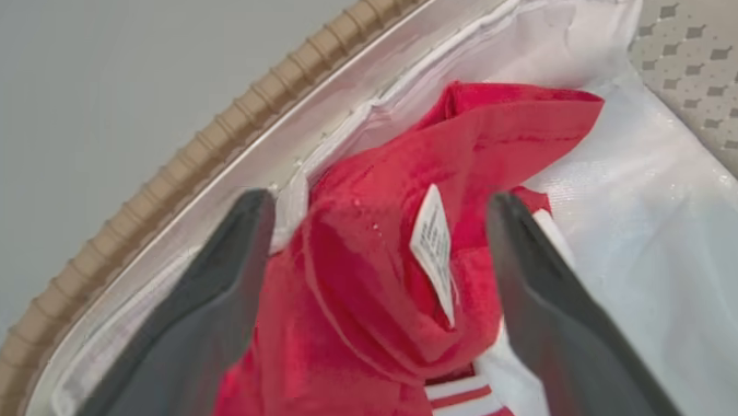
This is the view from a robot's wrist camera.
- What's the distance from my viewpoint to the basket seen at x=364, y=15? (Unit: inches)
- ~5.5 inches
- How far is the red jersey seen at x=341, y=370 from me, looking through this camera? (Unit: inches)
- ~6.1 inches
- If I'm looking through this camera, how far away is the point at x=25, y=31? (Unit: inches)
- ~11.1 inches
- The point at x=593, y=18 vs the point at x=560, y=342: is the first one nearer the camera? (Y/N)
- N
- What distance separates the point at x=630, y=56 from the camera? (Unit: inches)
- ~8.9 inches
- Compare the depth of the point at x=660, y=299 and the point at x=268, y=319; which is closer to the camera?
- the point at x=268, y=319
